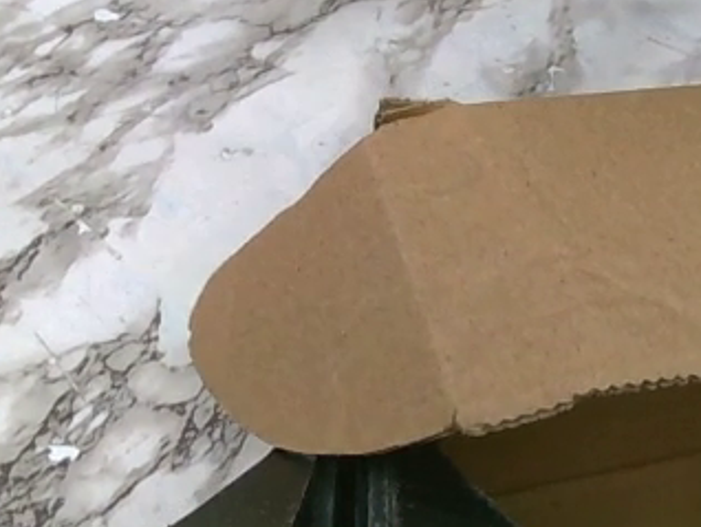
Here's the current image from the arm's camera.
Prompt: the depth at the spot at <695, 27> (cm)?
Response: It's roughly 37.3 centimeters from the lens.

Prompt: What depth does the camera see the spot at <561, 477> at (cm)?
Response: It's roughly 24.2 centimeters from the lens.

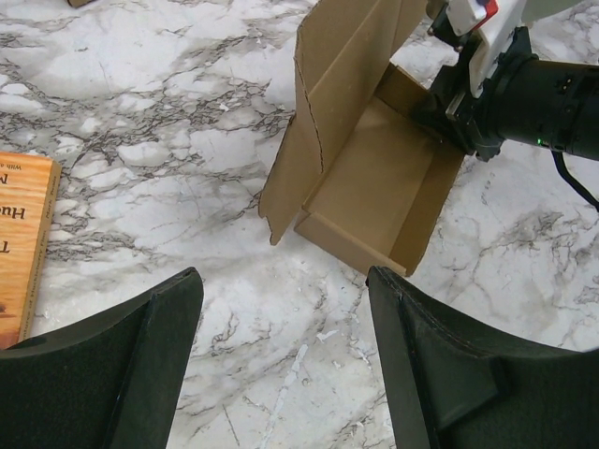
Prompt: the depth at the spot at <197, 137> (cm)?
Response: It's roughly 32.3 centimeters from the lens.

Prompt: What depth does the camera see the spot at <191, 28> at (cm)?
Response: It's roughly 34.9 centimeters from the lens.

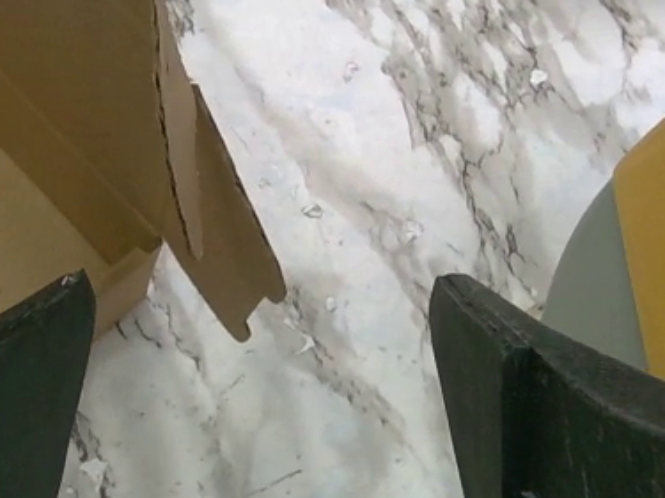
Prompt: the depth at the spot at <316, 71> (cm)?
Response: It's roughly 33.1 centimeters from the lens.

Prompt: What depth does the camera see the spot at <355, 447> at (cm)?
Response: It's roughly 27.1 centimeters from the lens.

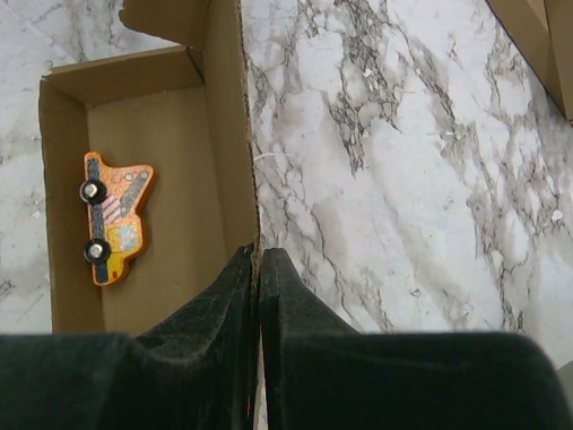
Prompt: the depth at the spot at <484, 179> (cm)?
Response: It's roughly 37.8 centimeters from the lens.

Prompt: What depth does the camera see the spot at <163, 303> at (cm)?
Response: It's roughly 30.0 centimeters from the lens.

